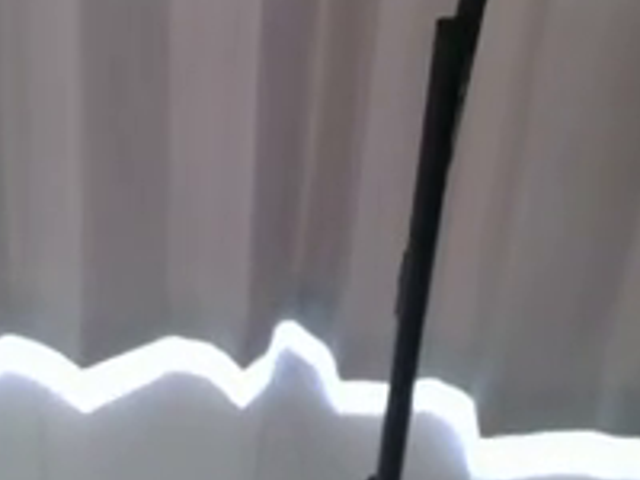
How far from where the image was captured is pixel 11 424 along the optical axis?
1360 millimetres

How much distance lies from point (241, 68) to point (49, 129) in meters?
0.286

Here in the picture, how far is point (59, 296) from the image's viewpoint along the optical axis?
1.539 m

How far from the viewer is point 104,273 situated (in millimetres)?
1522

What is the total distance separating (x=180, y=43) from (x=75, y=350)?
0.468 metres

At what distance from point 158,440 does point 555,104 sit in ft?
2.164

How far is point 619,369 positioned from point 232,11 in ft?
2.448

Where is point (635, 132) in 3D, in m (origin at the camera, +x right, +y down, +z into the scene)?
(0.387, -0.135, 1.310)

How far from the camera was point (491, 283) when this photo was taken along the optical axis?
1467 mm

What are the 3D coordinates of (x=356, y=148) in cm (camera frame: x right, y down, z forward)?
(4.7, -12.4, 140.0)

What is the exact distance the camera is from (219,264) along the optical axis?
150.8cm

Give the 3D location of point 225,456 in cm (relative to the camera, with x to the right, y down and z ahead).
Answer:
(-12.3, 27.3, 136.5)

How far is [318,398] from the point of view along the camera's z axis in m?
1.456

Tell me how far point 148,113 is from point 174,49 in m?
0.105

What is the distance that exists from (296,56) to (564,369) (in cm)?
59.4

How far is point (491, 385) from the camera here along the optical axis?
1.514 metres

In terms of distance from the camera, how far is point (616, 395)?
60.31 inches

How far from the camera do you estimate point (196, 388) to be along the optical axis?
4.720 ft
